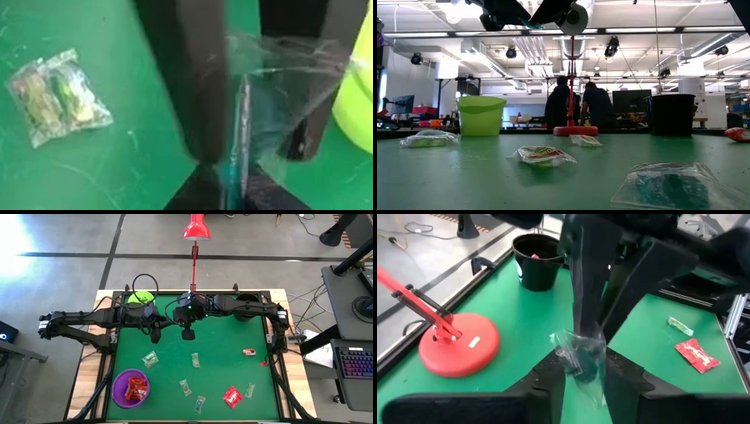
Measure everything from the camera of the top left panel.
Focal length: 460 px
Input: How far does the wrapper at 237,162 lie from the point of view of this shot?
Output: about 9.8 centimetres
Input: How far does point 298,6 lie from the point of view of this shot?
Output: about 10.9 centimetres
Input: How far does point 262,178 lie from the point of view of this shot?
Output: about 9.4 centimetres
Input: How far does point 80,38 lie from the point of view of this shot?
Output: about 42.5 centimetres
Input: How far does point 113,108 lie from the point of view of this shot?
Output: about 39.8 centimetres
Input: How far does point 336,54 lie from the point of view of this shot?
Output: about 9.9 centimetres
